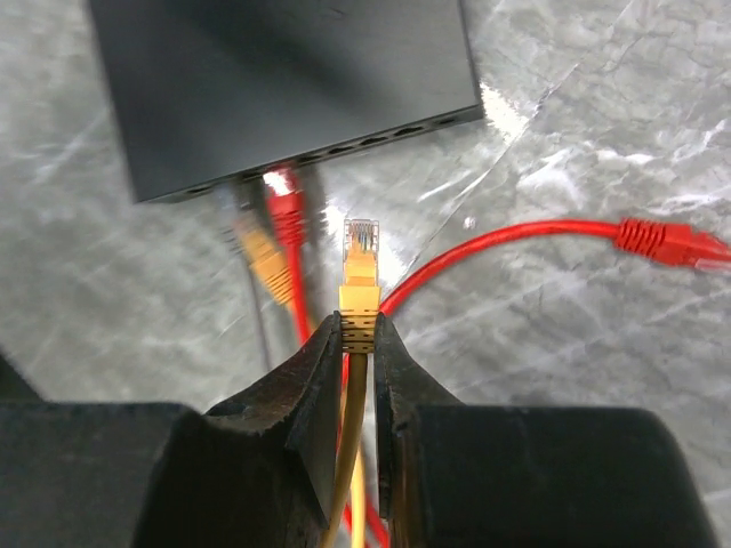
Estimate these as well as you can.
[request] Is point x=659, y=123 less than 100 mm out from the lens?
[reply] nope
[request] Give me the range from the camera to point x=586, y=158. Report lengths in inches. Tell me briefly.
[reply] Along the camera's viewing axis, point x=586, y=158 is 6.6 in out.
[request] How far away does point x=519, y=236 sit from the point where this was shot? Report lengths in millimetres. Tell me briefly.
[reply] The camera sees point x=519, y=236 at a depth of 178 mm.
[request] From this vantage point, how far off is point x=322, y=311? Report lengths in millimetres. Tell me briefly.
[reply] The camera sees point x=322, y=311 at a depth of 212 mm.
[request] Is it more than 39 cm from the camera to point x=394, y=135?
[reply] nope
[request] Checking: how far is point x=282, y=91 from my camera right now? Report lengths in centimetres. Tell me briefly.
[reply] Point x=282, y=91 appears at a camera distance of 17.6 cm.
